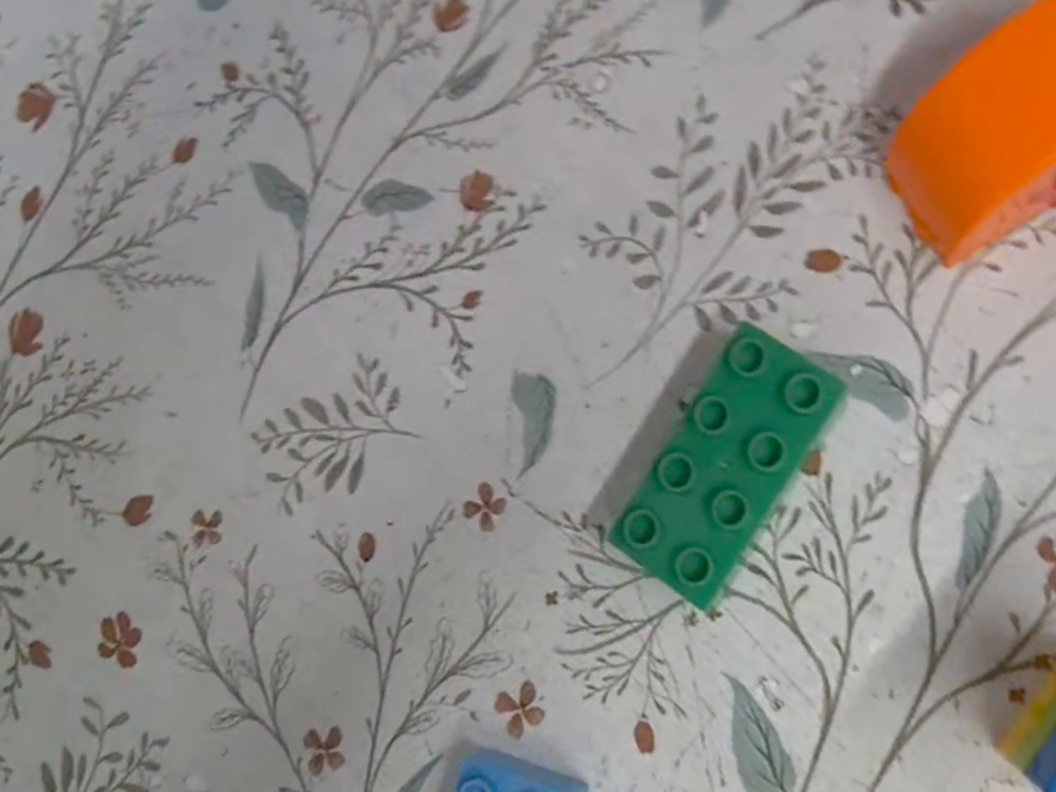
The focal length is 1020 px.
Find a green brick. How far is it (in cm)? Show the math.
Position in the image: (758, 419)
Edges: (657, 576), (798, 353)
Size in the image = √((798 − 657)² + (576 − 353)²) = 264 px
Real size ≈ 6.3 cm
Distance from the camera = focal length × real size / size in the image = 1020 × 6.3 / 264 = 24.3 cm
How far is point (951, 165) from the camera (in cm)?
24.2
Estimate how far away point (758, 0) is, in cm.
28.1
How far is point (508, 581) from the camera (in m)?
0.29
